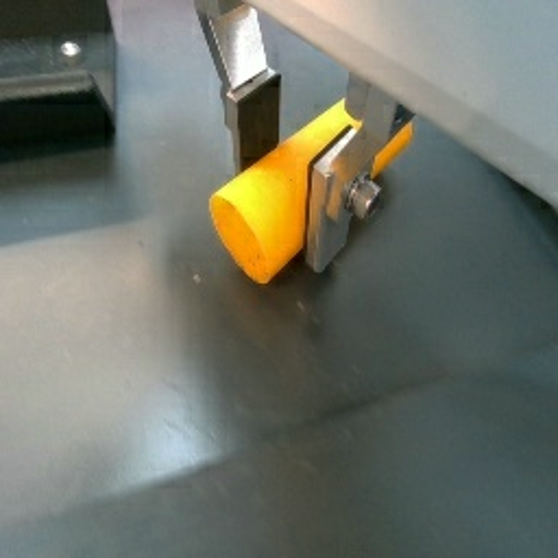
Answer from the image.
- Which one is deeper in the image, the spot at pixel (243, 513) or the spot at pixel (334, 186)?
(1) the spot at pixel (243, 513) (2) the spot at pixel (334, 186)
- 2
- Of the spot at pixel (227, 513) and the spot at pixel (57, 195), which is a longer way from the camera?
(1) the spot at pixel (227, 513) (2) the spot at pixel (57, 195)
- 2
- What's the depth of the spot at pixel (404, 482) in this frame?
(1) 8 centimeters (2) 13 centimeters (3) 6 centimeters
- 1
- Give me the range from the camera to the spot at pixel (450, 120).
(1) 2 centimeters (2) 7 centimeters (3) 4 centimeters
- 2
